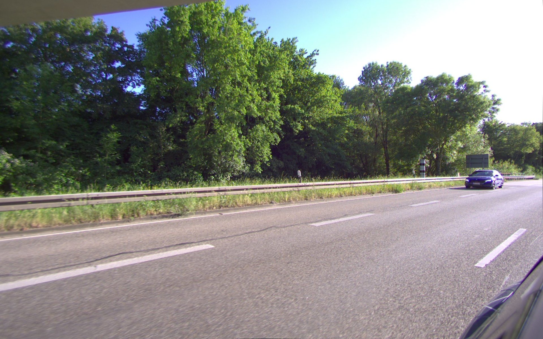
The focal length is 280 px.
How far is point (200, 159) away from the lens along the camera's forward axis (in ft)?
62.9

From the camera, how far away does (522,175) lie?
43.1 m

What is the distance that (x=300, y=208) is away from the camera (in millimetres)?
10152

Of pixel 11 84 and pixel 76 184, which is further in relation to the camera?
pixel 11 84

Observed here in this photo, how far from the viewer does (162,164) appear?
19356 millimetres

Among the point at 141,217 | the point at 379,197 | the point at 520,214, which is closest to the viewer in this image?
the point at 141,217

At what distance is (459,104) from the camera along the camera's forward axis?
1143 inches

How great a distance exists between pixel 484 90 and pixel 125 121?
35.6m

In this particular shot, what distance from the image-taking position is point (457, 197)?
13.7 metres

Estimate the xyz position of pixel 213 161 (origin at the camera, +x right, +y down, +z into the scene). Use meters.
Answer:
(-4.01, -0.33, 20.60)

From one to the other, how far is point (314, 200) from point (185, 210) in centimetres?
592

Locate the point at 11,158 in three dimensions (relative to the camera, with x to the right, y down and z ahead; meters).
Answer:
(-15.36, -0.45, 16.83)

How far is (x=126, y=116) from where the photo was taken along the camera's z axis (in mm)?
22860

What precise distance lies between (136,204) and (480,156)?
40167mm

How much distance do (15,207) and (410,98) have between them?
36.6m

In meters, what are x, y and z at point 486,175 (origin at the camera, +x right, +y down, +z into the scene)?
(16.55, 0.65, 21.31)

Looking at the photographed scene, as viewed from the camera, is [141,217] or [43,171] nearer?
[141,217]

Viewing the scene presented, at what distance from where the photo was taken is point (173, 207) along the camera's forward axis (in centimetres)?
861

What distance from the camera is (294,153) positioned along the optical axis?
29.7 metres

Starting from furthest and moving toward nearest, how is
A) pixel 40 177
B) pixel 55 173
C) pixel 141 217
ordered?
pixel 55 173 > pixel 40 177 > pixel 141 217

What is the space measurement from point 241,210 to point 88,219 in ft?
14.4

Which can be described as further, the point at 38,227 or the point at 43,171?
the point at 43,171

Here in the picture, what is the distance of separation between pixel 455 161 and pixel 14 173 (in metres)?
52.0
